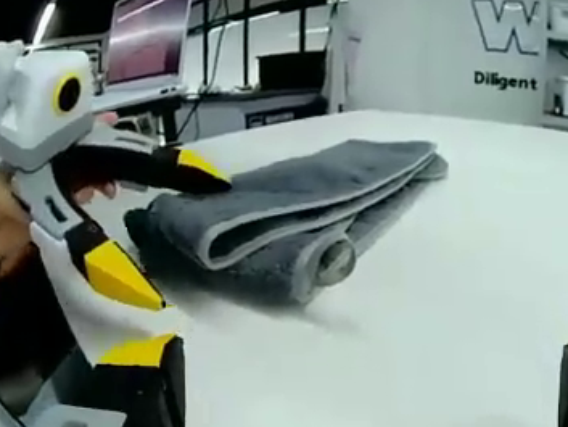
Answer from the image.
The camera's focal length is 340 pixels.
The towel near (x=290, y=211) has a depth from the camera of 244 mm.
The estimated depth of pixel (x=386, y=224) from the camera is 291 mm.
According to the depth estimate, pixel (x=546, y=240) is 229 mm from the camera.
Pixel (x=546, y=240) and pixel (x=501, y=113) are 2592 mm apart.
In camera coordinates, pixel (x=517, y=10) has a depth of 1820 mm.
